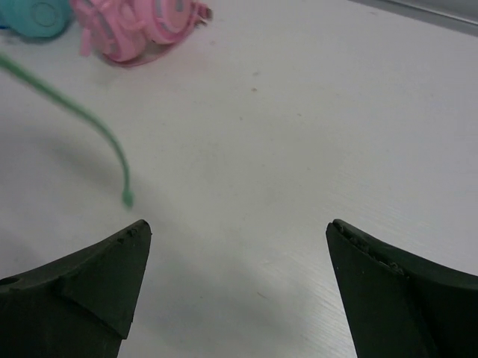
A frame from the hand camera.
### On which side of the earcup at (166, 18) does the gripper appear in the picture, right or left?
right

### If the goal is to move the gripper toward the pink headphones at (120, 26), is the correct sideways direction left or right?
left

